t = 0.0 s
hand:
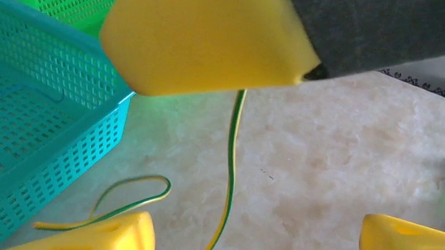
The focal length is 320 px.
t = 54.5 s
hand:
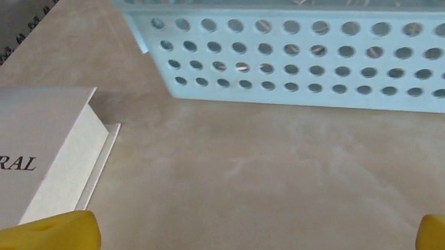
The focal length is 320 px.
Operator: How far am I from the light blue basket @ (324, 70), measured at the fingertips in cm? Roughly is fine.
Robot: Roughly 12 cm
